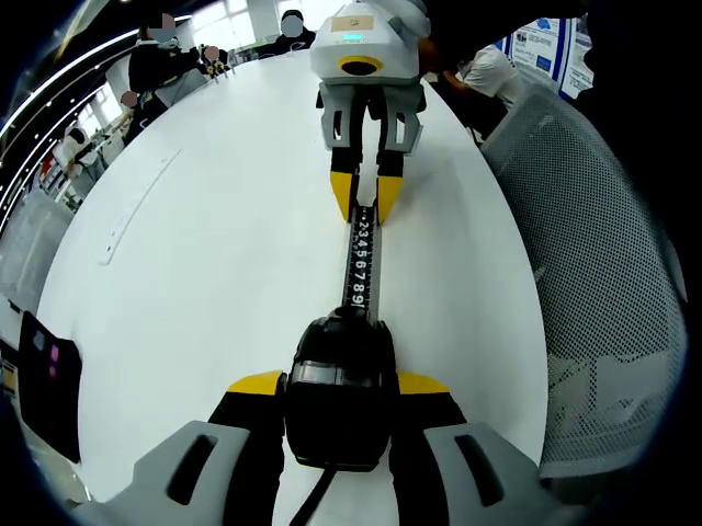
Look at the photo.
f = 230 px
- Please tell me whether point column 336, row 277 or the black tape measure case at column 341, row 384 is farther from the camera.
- My answer is point column 336, row 277.
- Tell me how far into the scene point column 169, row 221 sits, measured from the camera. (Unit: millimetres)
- 254 mm from the camera.
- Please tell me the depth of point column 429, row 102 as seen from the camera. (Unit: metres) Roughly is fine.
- The depth is 0.38 m.
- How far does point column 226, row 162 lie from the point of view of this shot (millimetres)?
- It's 306 mm away.
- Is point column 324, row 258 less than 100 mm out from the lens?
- No.
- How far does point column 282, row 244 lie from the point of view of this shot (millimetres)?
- Roughly 216 mm.
